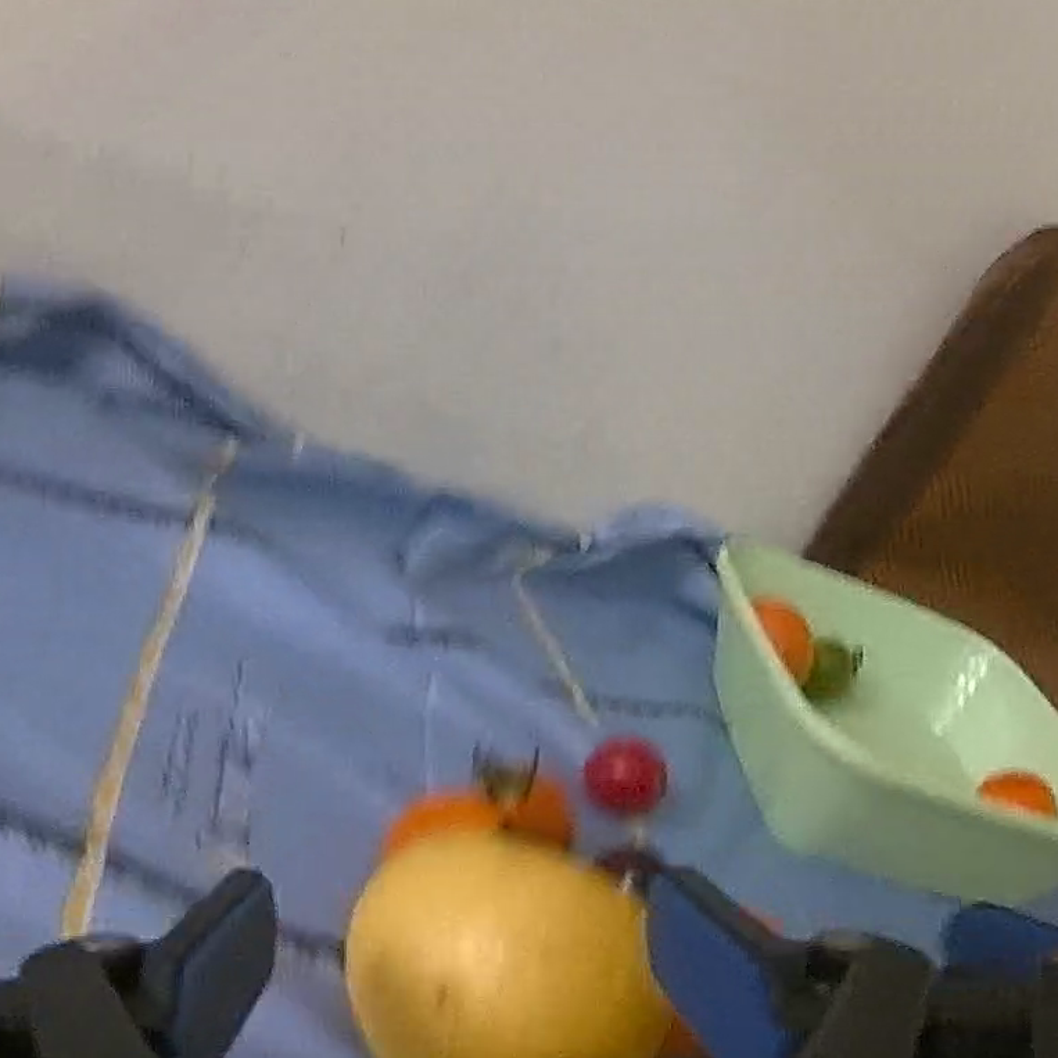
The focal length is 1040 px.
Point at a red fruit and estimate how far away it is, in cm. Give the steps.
Position in the image: (624, 777)
Opposite edges: (583, 777), (667, 777)
Span in pixels = 667 - 583 = 84 px
Actual span ≈ 2.7 cm
Distance = focal length × actual span / span in pixels = 1040 × 2.7 / 84 = 33.4 cm
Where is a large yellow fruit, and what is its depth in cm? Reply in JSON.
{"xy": [508, 1003], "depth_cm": 17.0}
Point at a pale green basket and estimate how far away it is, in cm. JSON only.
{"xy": [870, 777], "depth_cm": 31.9}
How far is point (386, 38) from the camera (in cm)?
34.9
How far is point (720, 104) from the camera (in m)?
0.384
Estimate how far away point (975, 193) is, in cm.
42.0
